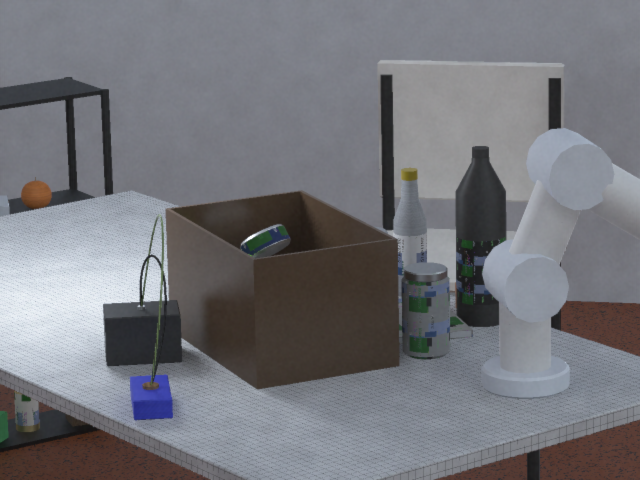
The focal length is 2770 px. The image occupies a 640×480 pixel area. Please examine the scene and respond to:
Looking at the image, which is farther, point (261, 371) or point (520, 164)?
point (520, 164)

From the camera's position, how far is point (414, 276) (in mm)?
4627

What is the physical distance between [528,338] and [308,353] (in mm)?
369

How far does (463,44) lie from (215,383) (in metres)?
2.835

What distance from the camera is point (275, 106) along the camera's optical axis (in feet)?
24.239

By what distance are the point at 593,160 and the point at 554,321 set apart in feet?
6.383

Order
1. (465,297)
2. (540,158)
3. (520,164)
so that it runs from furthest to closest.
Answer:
(520,164), (465,297), (540,158)

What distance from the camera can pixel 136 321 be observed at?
4.647 meters

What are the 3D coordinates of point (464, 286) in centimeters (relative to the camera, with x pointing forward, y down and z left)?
(482.8, 8.1, -25.2)

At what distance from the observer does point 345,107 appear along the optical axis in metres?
7.350

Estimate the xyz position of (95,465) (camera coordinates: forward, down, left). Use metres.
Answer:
(6.194, 0.504, 0.502)

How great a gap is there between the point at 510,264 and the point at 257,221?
0.625 metres

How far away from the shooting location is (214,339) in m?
4.670

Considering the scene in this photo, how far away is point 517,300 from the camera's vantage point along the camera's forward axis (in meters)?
4.408

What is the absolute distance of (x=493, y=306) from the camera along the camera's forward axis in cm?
482.8

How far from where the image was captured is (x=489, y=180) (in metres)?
4.783

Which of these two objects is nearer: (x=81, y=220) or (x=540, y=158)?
(x=540, y=158)
